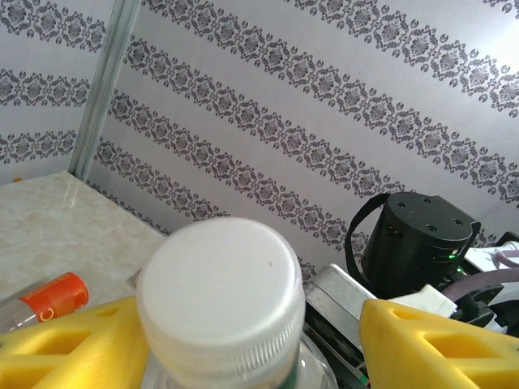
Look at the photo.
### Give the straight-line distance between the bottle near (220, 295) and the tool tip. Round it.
About 0.03 meters

